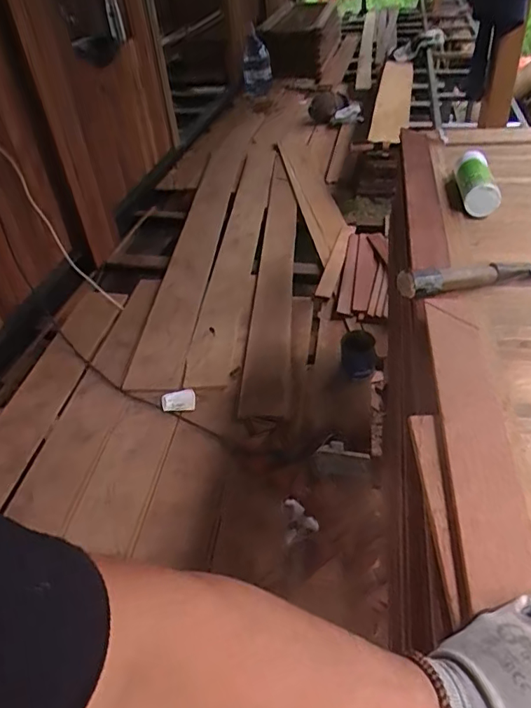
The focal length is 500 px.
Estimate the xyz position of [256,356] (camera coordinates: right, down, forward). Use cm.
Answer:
(-2.9, 0.8, 168.6)

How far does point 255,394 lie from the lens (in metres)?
1.565

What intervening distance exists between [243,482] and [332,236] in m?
1.311

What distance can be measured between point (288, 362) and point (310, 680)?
4.542ft

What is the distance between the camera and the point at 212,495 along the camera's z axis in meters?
1.365

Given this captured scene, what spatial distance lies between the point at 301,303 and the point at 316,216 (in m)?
0.585

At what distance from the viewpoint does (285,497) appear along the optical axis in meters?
1.290

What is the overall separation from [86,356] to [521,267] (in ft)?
4.940

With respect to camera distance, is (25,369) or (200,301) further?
(200,301)

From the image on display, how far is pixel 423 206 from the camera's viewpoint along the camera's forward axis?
3.186 ft

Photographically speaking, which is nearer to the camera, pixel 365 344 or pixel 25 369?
pixel 365 344

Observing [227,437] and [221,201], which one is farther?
[221,201]

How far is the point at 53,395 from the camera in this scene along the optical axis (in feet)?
5.040

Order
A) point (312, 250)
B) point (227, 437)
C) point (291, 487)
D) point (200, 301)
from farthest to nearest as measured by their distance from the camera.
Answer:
point (312, 250) > point (200, 301) > point (227, 437) > point (291, 487)

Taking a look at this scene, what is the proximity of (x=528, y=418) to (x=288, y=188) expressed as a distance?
246.6 centimetres

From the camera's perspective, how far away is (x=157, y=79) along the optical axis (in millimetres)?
2344

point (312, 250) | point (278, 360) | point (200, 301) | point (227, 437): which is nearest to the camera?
point (227, 437)

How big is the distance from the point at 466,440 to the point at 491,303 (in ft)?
0.999

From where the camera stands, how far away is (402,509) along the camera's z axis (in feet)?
4.108

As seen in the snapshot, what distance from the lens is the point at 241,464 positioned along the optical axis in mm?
1385

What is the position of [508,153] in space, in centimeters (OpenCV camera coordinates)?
(56.3, -46.5, 116.6)

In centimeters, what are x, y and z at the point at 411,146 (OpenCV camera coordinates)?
(34.8, -49.4, 119.9)

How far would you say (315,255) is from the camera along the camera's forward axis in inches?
87.64
